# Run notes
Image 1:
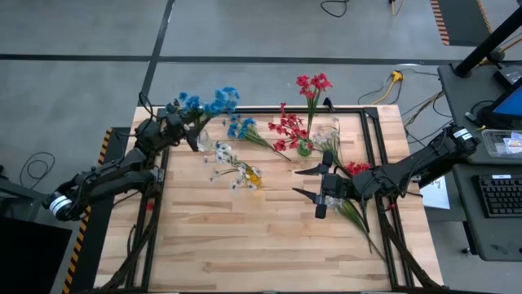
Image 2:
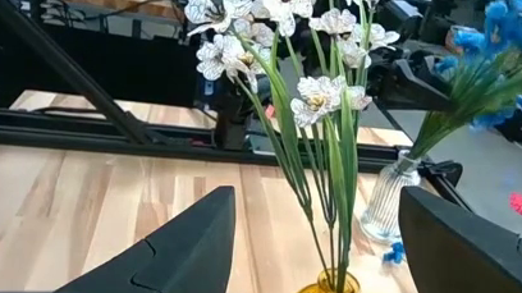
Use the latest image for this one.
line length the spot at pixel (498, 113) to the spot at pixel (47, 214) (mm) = 512
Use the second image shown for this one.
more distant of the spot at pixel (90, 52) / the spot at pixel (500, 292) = spot at pixel (90, 52)
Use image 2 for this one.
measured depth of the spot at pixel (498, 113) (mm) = 394
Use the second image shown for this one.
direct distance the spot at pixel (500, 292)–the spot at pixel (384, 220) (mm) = 525
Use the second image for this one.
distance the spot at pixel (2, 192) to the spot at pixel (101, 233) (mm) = 142
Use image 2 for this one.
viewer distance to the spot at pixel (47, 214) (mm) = 508
